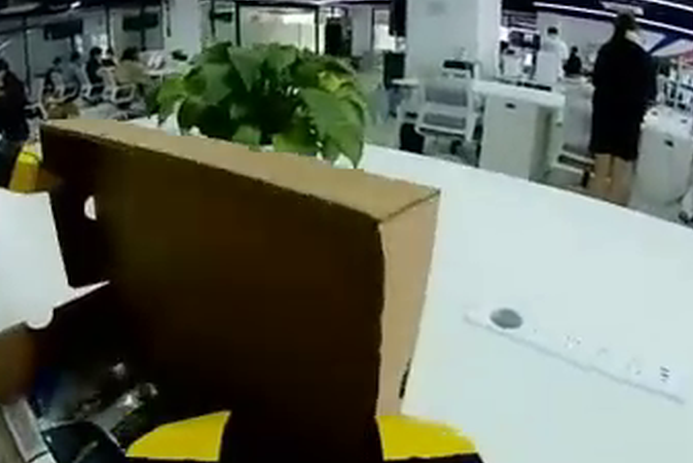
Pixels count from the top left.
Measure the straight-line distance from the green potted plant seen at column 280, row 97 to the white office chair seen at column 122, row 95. 559.8 cm
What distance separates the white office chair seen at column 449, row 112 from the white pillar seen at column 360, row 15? 344.7 cm
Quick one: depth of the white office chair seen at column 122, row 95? 542.4 cm
